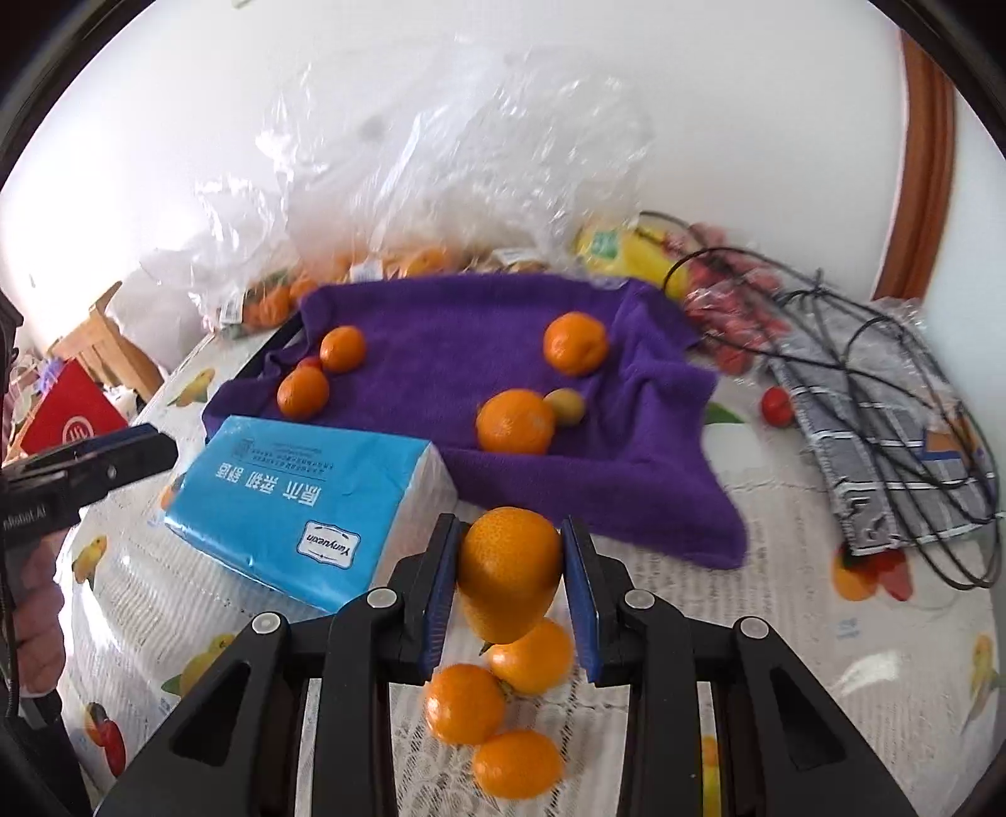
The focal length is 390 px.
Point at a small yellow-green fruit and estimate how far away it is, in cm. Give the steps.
Position in the image: (568, 406)
Edge pixels: (557, 389), (577, 423)
Apparent size = sqrt((577 - 557)^2 + (423 - 389)^2) = 39 px
Real size: about 2.3 cm
Depth = focal length * real size / apparent size = 390 * 2.3 / 39 = 23.0 cm
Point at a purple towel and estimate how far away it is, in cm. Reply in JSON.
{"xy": [629, 466], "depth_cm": 17.2}
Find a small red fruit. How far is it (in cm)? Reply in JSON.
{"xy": [777, 406], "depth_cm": 21.6}
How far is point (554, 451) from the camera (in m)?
0.22
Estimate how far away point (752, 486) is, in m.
0.19
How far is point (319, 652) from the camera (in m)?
0.06
